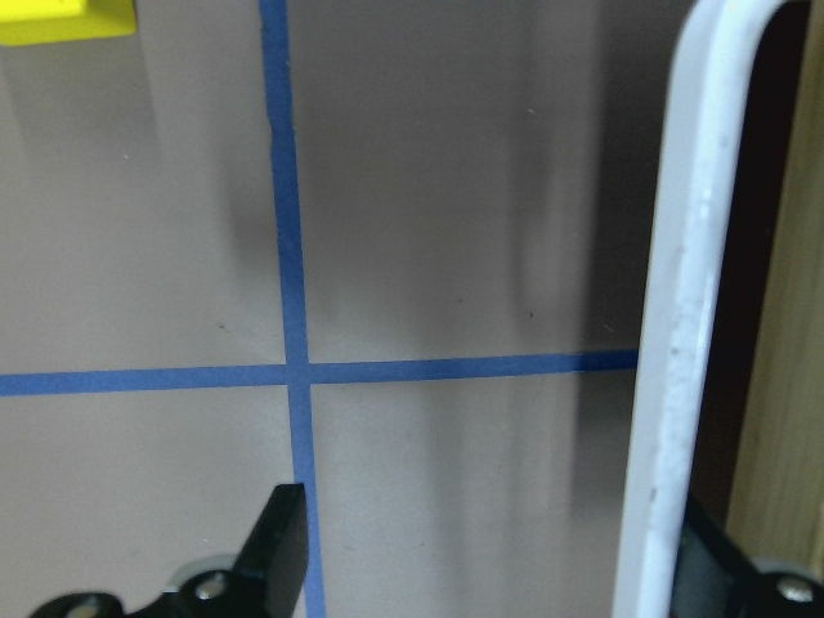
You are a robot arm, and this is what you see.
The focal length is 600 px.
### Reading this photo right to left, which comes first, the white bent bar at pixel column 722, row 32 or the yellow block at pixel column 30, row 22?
the white bent bar

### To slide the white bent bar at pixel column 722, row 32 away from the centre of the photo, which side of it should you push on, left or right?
left

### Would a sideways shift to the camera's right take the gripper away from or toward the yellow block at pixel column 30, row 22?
away from

